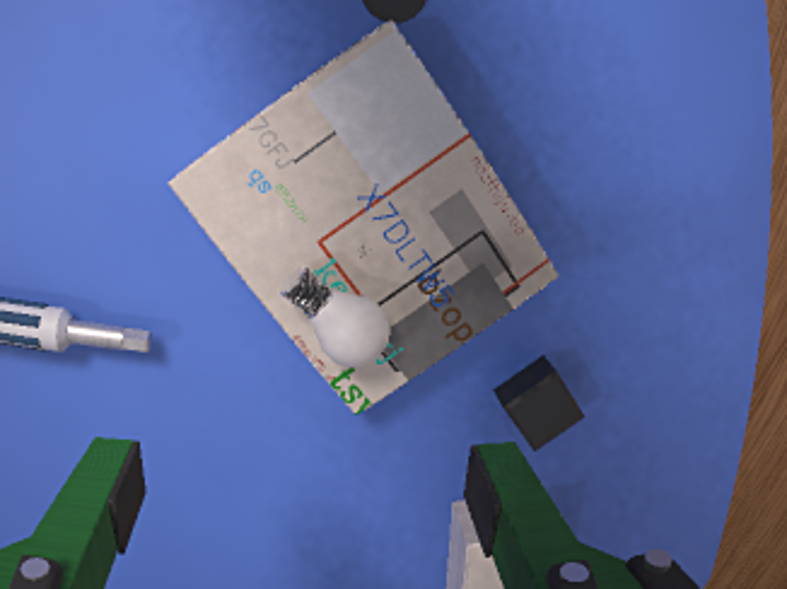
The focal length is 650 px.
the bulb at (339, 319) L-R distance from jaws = 0.4 in to the right
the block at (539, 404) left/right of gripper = right
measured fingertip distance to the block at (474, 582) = 6.4 in
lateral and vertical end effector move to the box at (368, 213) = 0.8 in to the right, then 1.4 in up
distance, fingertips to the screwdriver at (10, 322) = 5.7 in
